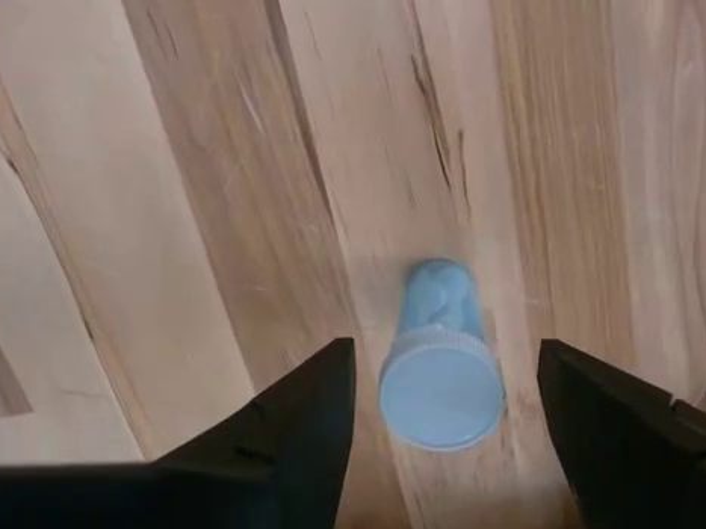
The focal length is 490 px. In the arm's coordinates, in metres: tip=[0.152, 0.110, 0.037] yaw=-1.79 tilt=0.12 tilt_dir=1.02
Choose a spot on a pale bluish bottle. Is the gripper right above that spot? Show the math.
Pale bluish bottle: at (440, 384)
Going straight down, the gripper lands at: (455, 356)
Offset right in the image ≈ -0.003 m
Offset up in the image ≈ -0.002 m
Image right, in the arm's axes = (cos(yaw), sin(yaw)) = (cos(-1.79), sin(-1.79)) = (-0.217, -0.976)
Image up, in the arm's axes = (-sin(yaw), cos(yaw)) = (0.976, -0.217)
Move = offset right × image right + offset up × image up = -0.003 × (-0.217, -0.976) + (-0.002) × (0.976, -0.217) = (-0.001, 0.003) m
Target = tip + move = (0.152, 0.110) + (-0.001, 0.003) = (0.151, 0.113) m
Length of the move = √((-0.001)² + 0.003²) = 0.003 m
Lined up (within 0.02 m)? 0.003 < 0.02, so yes
